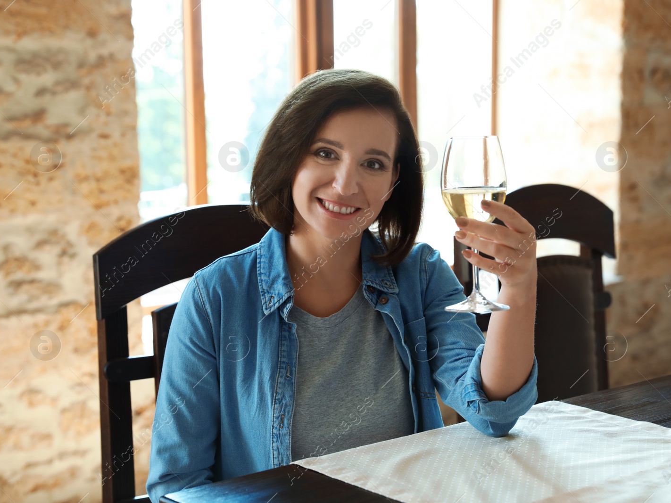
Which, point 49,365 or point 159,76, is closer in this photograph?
point 49,365

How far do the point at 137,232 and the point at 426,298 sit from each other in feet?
1.81

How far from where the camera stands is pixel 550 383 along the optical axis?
155 centimetres

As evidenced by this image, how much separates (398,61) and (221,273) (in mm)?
1929

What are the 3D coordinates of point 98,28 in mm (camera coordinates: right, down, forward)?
(-655, -615, 1859)

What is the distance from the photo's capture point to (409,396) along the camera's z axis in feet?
4.03

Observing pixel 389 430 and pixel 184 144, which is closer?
pixel 389 430

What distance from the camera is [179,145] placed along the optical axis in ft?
7.86

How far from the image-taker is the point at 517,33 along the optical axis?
3075 millimetres

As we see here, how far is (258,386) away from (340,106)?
1.68 ft

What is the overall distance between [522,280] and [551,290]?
66 centimetres

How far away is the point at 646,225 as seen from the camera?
119 inches

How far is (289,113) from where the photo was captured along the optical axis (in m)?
1.22

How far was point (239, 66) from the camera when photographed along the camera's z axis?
8.01 ft

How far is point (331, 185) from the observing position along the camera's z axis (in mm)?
1200

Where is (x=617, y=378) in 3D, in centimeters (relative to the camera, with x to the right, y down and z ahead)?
(127, 57, 304)

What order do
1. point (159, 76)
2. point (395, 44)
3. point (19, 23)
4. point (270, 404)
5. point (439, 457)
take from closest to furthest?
1. point (439, 457)
2. point (270, 404)
3. point (19, 23)
4. point (159, 76)
5. point (395, 44)

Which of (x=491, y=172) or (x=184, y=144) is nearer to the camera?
(x=491, y=172)

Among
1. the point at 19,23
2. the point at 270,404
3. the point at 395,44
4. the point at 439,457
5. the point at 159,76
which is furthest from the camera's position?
the point at 395,44

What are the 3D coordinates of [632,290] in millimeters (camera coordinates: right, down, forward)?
(1320, 174, 3016)

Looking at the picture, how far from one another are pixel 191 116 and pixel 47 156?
0.67 m

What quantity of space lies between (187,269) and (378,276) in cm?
35

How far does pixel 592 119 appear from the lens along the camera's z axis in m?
2.95
